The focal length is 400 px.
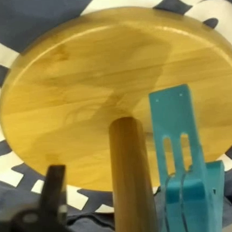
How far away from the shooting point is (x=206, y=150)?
286 millimetres

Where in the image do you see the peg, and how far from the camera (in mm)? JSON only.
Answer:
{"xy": [171, 113], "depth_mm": 215}

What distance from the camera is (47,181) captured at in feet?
0.454

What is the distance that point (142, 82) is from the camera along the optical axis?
234 millimetres

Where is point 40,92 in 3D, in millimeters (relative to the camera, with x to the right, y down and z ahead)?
(-45, -14, 233)

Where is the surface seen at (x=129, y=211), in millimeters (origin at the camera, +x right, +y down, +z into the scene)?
(7, 53, 217)

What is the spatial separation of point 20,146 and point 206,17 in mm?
145

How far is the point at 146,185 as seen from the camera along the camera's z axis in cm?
22.8

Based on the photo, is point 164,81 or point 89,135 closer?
point 164,81

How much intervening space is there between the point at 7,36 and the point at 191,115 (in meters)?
0.109

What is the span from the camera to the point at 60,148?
0.272 meters

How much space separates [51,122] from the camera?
0.253 metres

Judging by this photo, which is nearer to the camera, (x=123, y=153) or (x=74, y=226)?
(x=123, y=153)

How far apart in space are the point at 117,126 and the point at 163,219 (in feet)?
0.245

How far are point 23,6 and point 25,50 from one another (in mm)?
27

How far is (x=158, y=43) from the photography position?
0.214 m

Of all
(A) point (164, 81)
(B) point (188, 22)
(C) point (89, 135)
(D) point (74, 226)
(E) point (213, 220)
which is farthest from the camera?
(D) point (74, 226)

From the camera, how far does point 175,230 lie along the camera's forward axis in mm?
187
